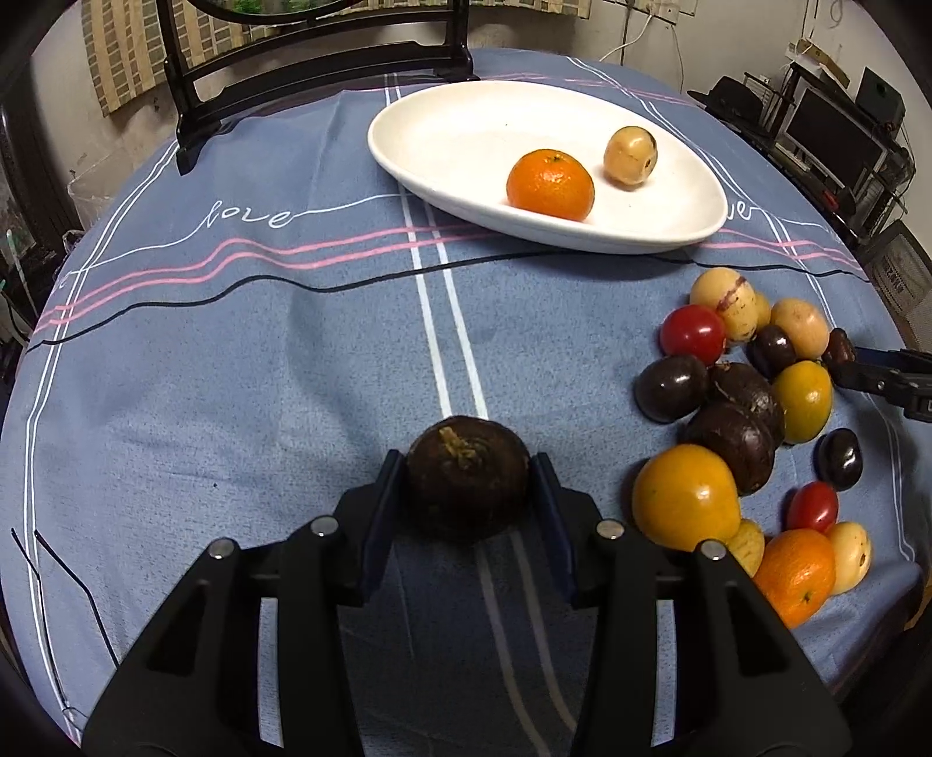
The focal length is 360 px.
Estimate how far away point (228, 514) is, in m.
0.11
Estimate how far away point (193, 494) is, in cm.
10.7
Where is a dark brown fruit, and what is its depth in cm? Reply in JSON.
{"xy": [468, 479], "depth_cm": 10.1}
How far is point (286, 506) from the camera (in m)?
0.11
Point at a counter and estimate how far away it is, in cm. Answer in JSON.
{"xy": [233, 361], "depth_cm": 13.6}
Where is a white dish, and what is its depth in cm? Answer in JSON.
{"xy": [420, 146], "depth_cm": 22.5}
